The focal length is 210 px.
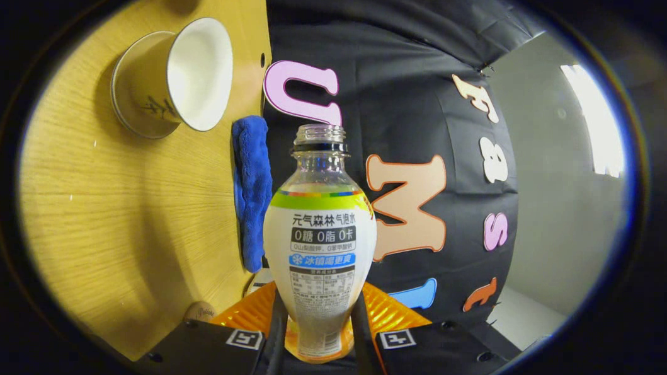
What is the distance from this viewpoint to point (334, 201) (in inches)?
3.22

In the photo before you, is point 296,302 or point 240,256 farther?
point 240,256

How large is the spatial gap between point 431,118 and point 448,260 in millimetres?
640

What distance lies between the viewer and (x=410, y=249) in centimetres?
64.8

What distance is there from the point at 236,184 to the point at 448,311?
97.4cm

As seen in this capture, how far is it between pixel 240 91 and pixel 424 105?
0.66 metres

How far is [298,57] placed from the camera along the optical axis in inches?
22.98

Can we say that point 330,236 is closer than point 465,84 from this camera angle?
Yes

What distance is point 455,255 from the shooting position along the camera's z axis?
26.64 inches

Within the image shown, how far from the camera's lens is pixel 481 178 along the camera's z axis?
0.76 m

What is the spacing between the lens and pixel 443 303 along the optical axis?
2.076 feet

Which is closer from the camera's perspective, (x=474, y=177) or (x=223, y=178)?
(x=223, y=178)

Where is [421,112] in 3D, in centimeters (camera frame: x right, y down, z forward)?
(34.8, -33.1, 69.0)

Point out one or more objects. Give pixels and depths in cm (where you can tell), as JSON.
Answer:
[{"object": "bottle", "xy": [319, 243], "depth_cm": 7.6}, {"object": "towel", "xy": [252, 192], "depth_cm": 34.1}, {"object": "teacup", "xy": [182, 78]}]

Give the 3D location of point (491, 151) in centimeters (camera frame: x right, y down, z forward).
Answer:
(79.6, -20.6, 77.5)

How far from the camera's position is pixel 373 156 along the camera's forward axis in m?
0.66

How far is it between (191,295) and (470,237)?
36.86 inches

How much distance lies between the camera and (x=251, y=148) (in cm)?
32.5
